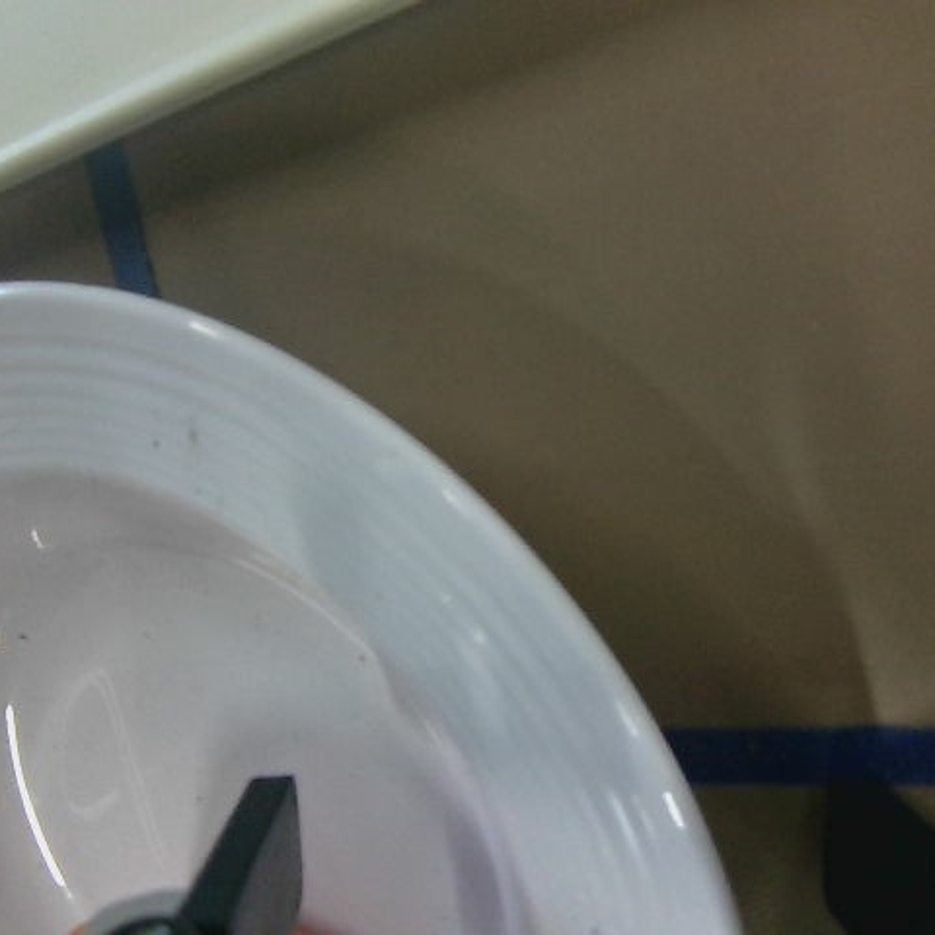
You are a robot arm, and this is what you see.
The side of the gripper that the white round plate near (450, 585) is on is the left.
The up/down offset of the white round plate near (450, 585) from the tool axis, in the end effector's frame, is 48mm up.
